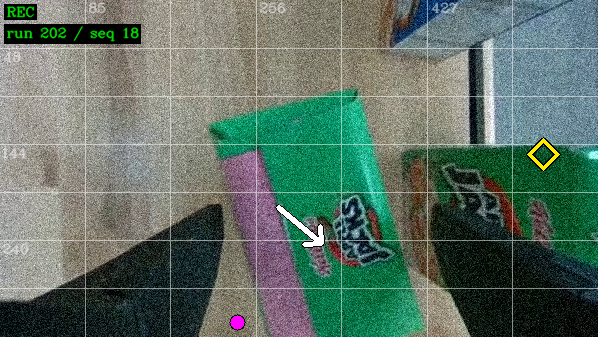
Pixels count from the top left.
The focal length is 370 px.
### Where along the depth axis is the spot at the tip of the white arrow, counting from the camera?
roughly 9.6 cm

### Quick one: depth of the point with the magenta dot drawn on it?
roughly 21.8 cm

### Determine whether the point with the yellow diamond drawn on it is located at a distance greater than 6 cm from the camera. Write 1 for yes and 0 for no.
1

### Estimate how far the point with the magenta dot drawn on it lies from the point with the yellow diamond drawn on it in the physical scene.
roughly 17.8 cm

